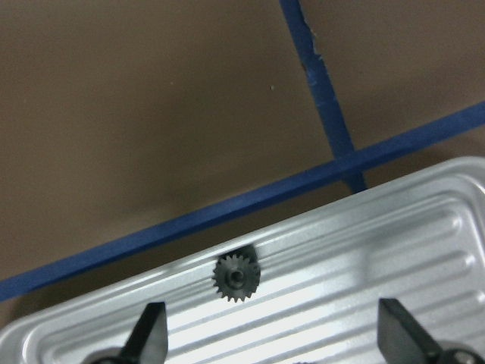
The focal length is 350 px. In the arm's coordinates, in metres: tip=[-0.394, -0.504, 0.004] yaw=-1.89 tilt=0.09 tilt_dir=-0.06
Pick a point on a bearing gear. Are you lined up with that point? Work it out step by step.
Bearing gear: at (235, 277)
Spot straight below the gripper: (269, 301)
Gap right in the picture ≈ -0.016 m
Gap up in the picture ≈ 0.013 m
Picture right, in the arm's axes = (cos(yaw), sin(yaw)) = (cos(-1.89), sin(-1.89)) = (-0.314, -0.949)
Picture up, in the arm's axes = (-sin(yaw), cos(yaw)) = (0.949, -0.314)
Move = gap right * picture right + gap up * picture up = -0.016 * (-0.314, -0.949) + 0.013 * (0.949, -0.314) = (0.017, 0.011) m
Goal = tip + move = (-0.394, -0.504) + (0.017, 0.011) = (-0.377, -0.493) m
Length of the move = sqrt(0.017^2 + 0.011^2) = 0.02025 m
Lined up (within 0.02 m)? 0.02025 >= 0.02, so no
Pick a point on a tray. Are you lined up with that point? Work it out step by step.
Tray: at (425, 186)
Spot straight below the gripper: (269, 301)
Gap right in the picture ≈ 0.072 m
Gap up in the picture ≈ 0.053 m
Picture right, in the arm's axes = (cos(yaw), sin(yaw)) = (cos(-1.89), sin(-1.89)) = (-0.314, -0.949)
Picture up, in the arm's axes = (-sin(yaw), cos(yaw)) = (0.949, -0.314)
Move = gap right * picture right + gap up * picture up = 0.072 * (-0.314, -0.949) + 0.053 * (0.949, -0.314) = (0.028, -0.085) m
Goal = tip + move = (-0.394, -0.504) + (0.028, -0.085) = (-0.366, -0.589) m
Length of the move = sqrt(0.028^2 + (-0.085)^2) = 0.089 m
Lined up (within 0.02 m)? 0.089 >= 0.02, so no
